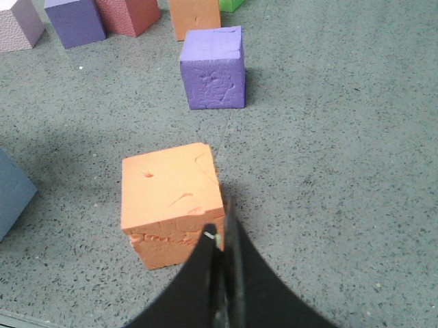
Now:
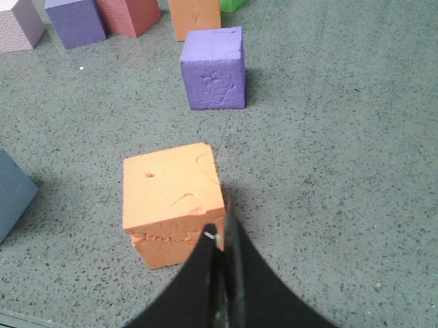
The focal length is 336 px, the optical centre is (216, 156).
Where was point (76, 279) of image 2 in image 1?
[75, 279]
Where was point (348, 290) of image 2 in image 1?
[347, 290]
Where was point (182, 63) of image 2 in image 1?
[181, 62]
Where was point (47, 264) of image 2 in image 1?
[46, 264]
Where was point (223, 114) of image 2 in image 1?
[222, 114]
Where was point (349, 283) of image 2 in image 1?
[349, 283]
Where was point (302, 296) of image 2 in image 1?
[301, 297]
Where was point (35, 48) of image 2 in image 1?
[34, 47]
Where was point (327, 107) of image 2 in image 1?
[327, 107]
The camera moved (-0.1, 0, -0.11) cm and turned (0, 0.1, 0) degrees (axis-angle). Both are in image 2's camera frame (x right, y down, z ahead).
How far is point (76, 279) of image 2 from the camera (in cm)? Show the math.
Match in image 1: (75, 279)
Lens distortion: small
With the camera's turn undone = (75, 279) rotated by (0, -0.1, 0) degrees = (74, 279)
Shift in x = 74 - 76 = -2 px, too small to triangulate
Estimated depth ≈ 24.9 cm
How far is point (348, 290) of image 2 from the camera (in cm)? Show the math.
Match in image 1: (347, 290)
Lens distortion: small
With the camera's turn undone = (347, 290) rotated by (0, -0.1, 0) degrees = (346, 290)
Shift in x = 346 - 348 = -2 px, too small to triangulate
Estimated depth ≈ 22.2 cm
